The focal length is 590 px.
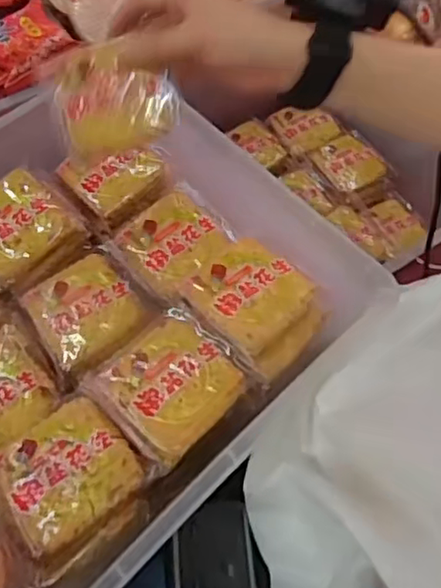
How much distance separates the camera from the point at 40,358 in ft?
1.40

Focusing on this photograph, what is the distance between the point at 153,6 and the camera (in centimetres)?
36.3

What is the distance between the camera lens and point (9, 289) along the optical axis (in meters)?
0.44

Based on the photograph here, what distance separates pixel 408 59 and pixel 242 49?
0.10 m

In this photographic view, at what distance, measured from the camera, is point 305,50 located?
35.1 cm

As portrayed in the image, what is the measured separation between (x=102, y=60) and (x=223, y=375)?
0.22 m

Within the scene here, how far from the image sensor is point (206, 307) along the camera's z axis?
0.42 metres

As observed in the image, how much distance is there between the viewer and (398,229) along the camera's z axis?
714mm

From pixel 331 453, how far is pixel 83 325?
19.8 centimetres

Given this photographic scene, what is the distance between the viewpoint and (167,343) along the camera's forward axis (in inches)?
16.18

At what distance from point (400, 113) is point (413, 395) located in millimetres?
178

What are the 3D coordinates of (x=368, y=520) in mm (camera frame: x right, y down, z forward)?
(55, 82, 261)

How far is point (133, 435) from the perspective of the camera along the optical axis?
1.269 feet

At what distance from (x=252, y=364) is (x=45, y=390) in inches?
5.50

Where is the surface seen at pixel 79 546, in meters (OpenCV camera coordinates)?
(-0.082, 0.136, 0.369)

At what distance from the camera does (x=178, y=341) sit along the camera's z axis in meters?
0.41

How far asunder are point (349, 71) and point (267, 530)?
271 millimetres

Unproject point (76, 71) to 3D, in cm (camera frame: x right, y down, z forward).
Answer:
(-9.4, -14.3, 35.6)
